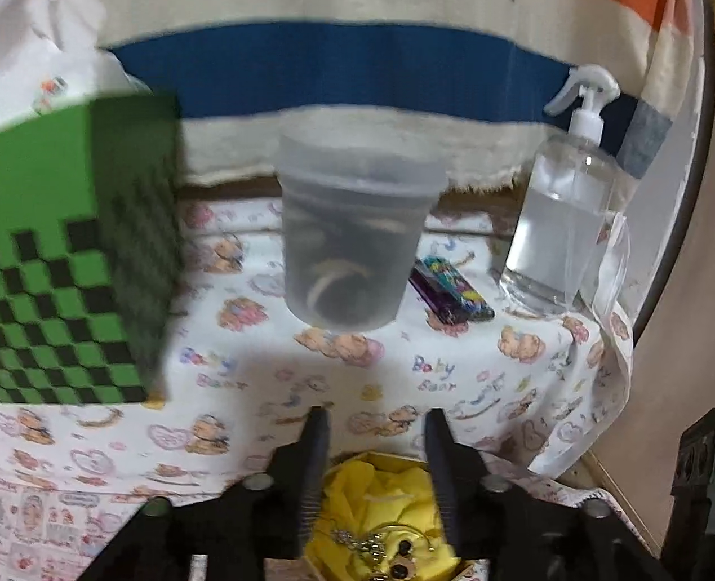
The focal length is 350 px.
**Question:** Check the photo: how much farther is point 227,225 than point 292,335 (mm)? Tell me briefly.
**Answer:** 49 mm.

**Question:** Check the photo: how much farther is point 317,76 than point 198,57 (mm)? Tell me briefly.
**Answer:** 40 mm.

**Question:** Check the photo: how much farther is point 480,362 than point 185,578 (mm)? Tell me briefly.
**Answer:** 161 mm.

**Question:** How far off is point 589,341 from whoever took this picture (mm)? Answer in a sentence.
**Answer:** That's 240 mm.

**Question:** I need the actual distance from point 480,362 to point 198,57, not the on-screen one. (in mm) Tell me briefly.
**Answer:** Just about 266 mm.

